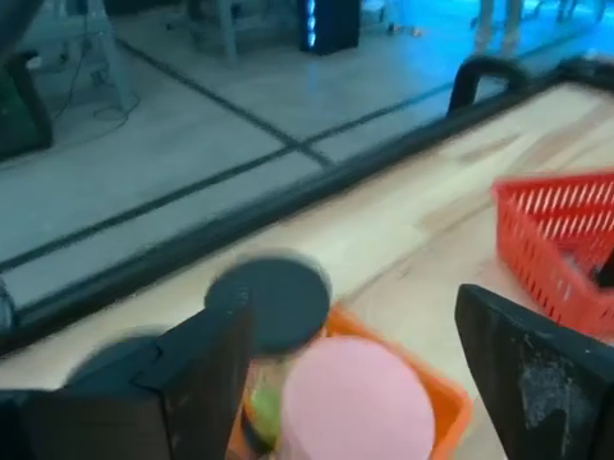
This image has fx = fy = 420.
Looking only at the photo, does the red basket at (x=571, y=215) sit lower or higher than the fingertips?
Higher
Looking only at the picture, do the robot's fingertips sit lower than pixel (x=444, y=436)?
No
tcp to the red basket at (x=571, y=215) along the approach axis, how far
Around 199 millimetres
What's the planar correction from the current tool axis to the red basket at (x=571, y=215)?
Right 176 millimetres; down 37 millimetres
